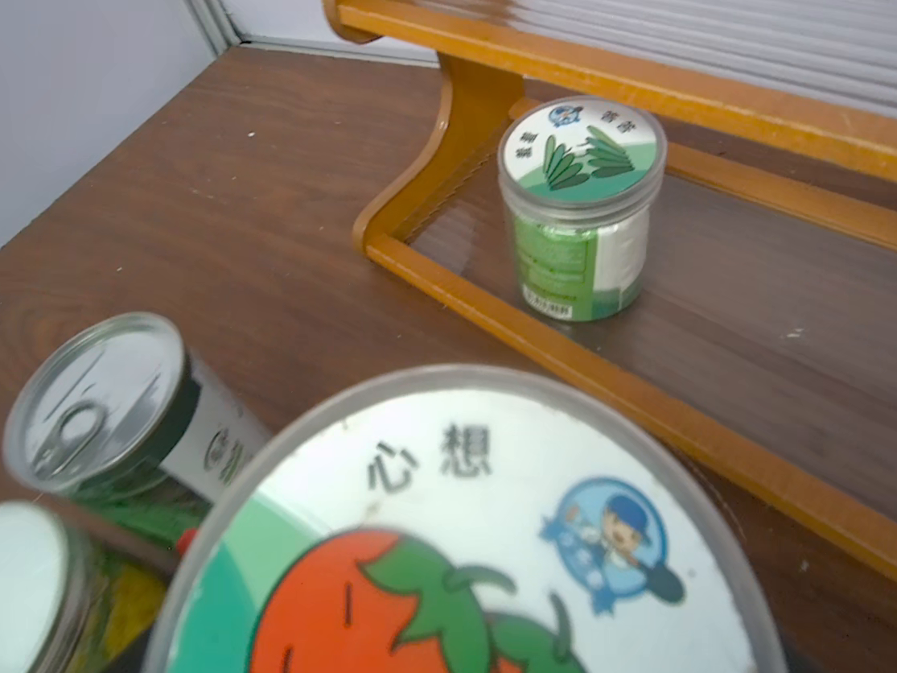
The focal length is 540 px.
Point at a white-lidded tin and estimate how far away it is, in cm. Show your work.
Position in the image: (580, 158)
Edge pixels: (502, 192), (648, 223)
Size in pixels = √((648 - 502)² + (223 - 192)²) = 149 px
True size ≈ 7.3 cm
Depth = focal length × true size / size in pixels = 540 × 7.3 / 149 = 26.5 cm
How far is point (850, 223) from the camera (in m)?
0.317
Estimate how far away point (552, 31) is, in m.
0.236
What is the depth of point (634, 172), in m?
0.254
